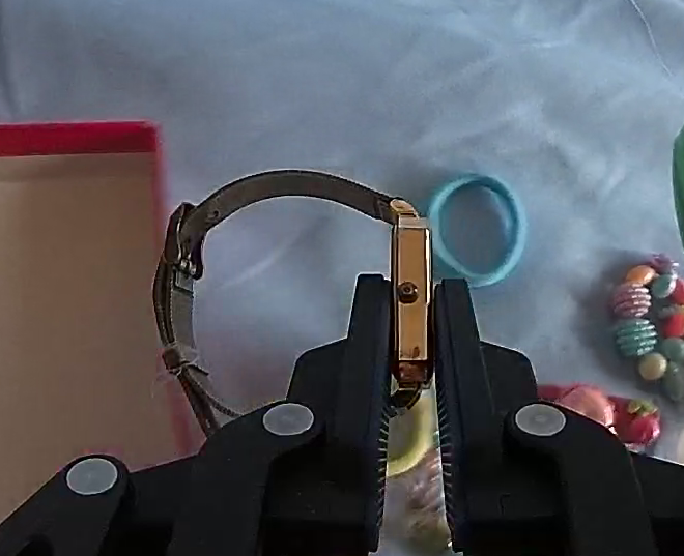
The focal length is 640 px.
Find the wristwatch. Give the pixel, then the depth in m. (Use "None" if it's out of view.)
[409, 301], 0.115 metres
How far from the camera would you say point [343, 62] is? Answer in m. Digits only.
0.229
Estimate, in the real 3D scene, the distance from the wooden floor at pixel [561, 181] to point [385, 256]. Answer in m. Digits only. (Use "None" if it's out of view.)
None
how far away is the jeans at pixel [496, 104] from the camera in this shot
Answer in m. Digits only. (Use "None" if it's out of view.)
None
